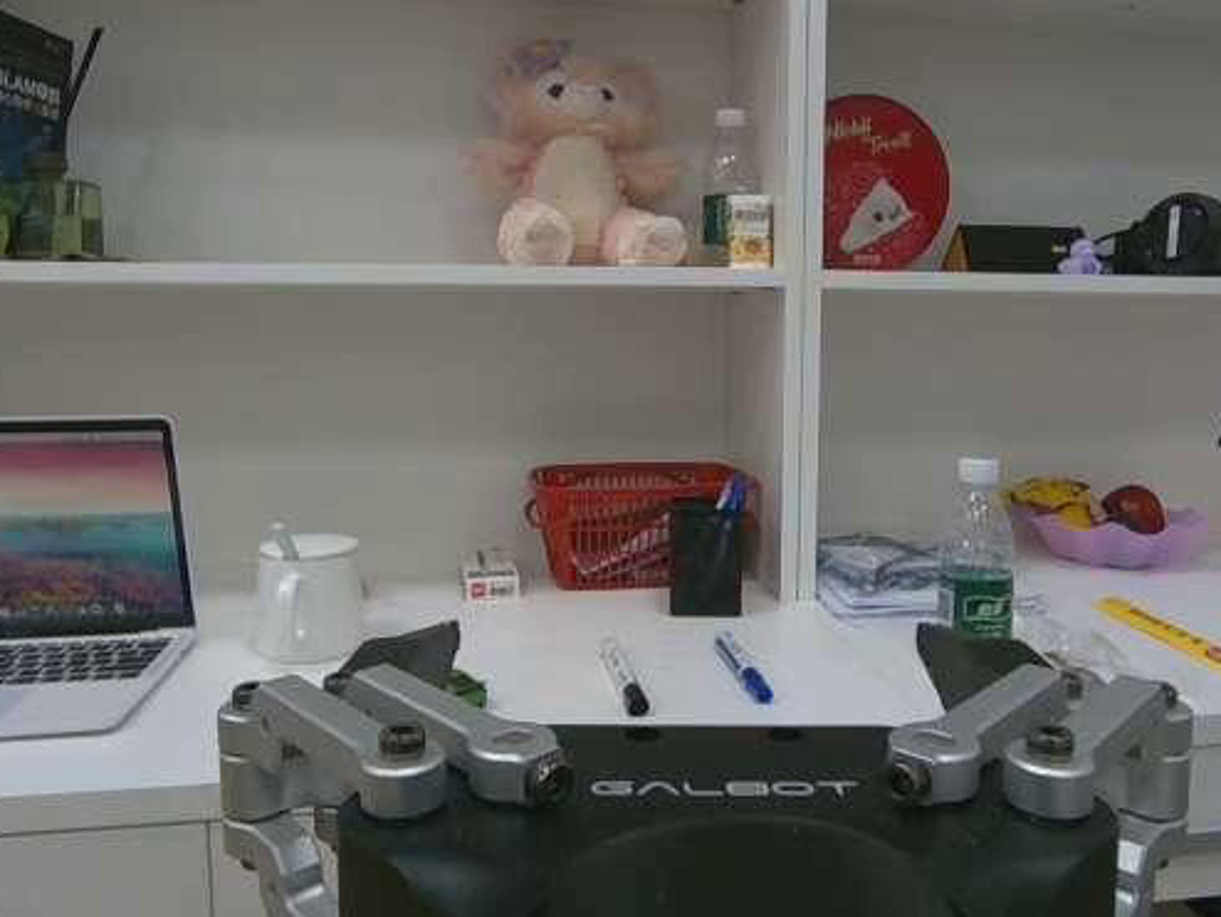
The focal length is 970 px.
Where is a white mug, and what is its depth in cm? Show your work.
Pixel: (312, 596)
Endpoints: (307, 535), (307, 663)
Size in pixels = 663 - 535 = 128 px
True size ≈ 11.0 cm
Distance = focal length · true size / size in pixels = 970 · 11.0 / 128 = 83.4 cm
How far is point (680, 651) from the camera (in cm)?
86.3
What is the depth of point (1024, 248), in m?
1.17
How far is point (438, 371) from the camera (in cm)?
116.4
